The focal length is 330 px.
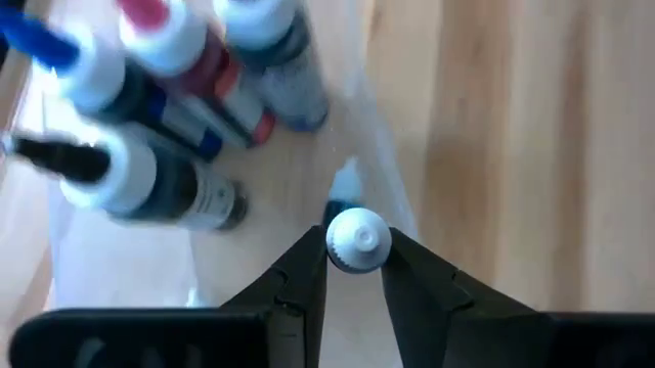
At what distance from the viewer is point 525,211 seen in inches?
7.23

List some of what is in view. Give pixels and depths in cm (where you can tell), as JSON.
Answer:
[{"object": "clear tub", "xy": [384, 194]}, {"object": "small white-capped bottle", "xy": [357, 240], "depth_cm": 8.5}]

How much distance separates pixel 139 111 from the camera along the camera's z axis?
139 mm

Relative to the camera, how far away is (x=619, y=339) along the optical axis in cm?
3.6

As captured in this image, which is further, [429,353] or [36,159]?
[36,159]

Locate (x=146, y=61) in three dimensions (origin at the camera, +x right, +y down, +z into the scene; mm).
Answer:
(-69, -48, 125)

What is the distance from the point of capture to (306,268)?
76 mm

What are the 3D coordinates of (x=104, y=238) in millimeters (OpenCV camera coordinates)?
(-145, 33, 212)

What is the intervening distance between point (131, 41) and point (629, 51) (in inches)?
10.30

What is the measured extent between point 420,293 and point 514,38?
0.199m

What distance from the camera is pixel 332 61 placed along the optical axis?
0.712 ft

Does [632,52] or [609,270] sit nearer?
[609,270]

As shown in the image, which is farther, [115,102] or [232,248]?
[232,248]

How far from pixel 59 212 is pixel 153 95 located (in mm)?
143

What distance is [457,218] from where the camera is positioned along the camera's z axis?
0.187 meters

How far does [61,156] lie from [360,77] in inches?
6.45

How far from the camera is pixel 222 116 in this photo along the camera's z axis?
16.5cm

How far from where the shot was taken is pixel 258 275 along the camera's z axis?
0.195 meters
